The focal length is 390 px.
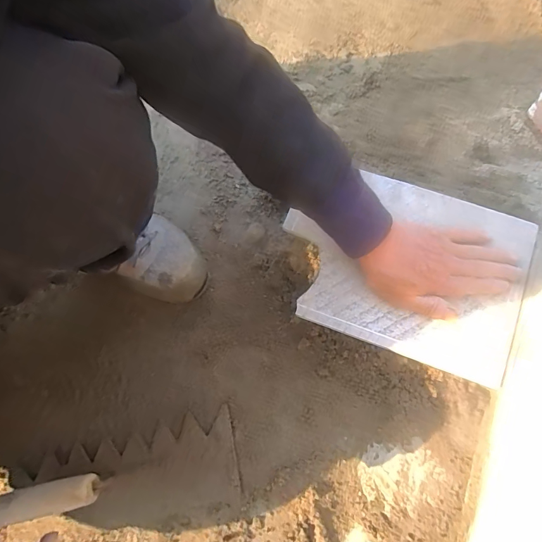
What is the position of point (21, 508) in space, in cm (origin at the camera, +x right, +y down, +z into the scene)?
(-25.6, 24.8, 44.9)

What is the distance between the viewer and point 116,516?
1.626ft

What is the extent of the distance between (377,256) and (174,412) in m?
0.325

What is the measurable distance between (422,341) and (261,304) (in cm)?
21.9

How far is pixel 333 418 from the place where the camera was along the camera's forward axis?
48.3 cm

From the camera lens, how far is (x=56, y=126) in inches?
7.78

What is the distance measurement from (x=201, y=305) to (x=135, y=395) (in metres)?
0.141

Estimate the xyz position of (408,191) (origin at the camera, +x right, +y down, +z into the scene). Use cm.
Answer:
(17.9, -10.3, 48.6)

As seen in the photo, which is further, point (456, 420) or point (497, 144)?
point (497, 144)

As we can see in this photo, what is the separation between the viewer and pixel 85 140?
0.670ft

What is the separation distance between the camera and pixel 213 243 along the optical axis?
1.941 feet

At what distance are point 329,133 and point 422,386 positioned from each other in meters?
0.312

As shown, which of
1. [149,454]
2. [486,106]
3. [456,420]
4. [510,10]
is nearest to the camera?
[456,420]

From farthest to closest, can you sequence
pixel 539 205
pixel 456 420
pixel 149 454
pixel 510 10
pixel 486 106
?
pixel 510 10
pixel 486 106
pixel 539 205
pixel 149 454
pixel 456 420

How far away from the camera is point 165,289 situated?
0.542m

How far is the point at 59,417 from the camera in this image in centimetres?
55.0

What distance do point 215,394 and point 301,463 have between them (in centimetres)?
13.7

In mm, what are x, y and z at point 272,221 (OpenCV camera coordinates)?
(6, -73, 579)

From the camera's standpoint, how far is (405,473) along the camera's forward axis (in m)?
0.443

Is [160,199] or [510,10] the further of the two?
[510,10]

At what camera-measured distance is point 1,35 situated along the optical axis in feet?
0.608

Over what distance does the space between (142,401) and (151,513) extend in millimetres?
129

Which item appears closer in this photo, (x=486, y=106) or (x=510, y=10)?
(x=486, y=106)
